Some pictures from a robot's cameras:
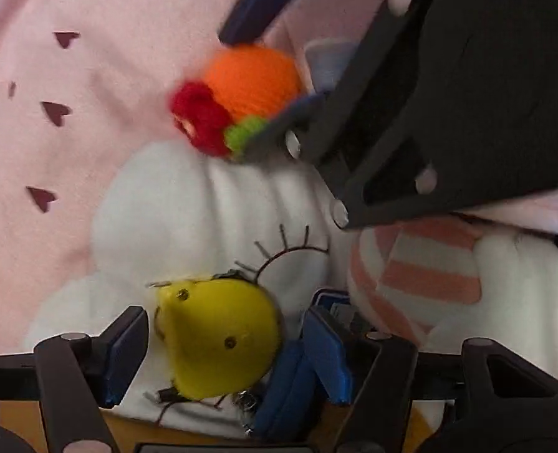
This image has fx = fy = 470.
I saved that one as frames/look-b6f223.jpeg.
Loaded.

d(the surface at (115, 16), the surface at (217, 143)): 3 inches
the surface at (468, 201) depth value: 3 inches
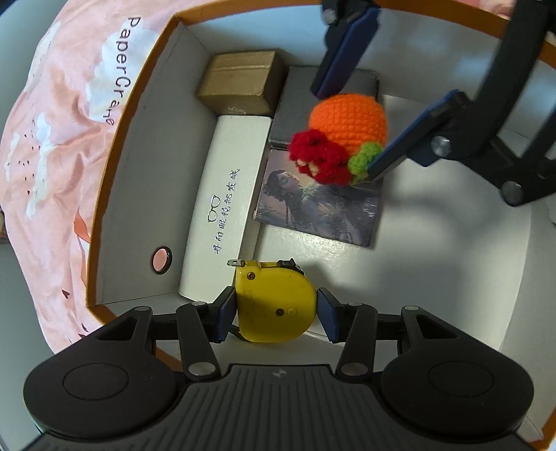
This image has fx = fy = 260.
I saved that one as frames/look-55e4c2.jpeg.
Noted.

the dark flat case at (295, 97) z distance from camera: 7 inches
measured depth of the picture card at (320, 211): 7 inches
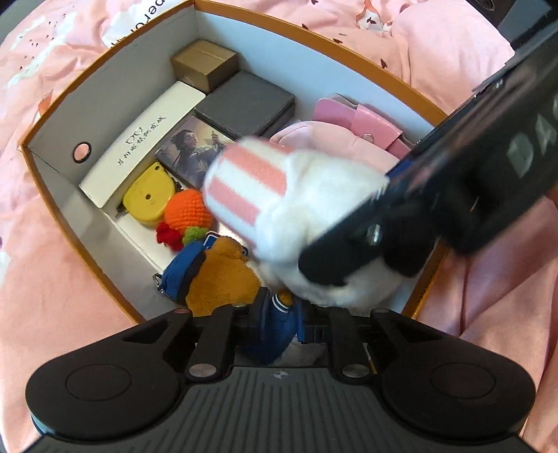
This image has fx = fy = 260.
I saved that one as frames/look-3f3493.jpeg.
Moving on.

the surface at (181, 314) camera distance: 4 inches
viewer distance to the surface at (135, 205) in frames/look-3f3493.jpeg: 8 inches
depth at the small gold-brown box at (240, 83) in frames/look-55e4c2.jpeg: 6 inches
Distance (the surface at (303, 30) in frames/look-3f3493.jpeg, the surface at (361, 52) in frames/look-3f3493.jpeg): 7 inches
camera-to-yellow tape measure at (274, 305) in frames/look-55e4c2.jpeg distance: 5 inches
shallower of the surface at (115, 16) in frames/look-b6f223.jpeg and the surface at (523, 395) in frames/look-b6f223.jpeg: the surface at (523, 395) in frames/look-b6f223.jpeg
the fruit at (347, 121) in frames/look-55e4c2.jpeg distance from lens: 5 inches
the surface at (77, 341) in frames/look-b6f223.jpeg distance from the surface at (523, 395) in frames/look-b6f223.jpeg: 4 inches
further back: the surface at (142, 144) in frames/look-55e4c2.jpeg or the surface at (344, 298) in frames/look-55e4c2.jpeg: the surface at (344, 298) in frames/look-55e4c2.jpeg
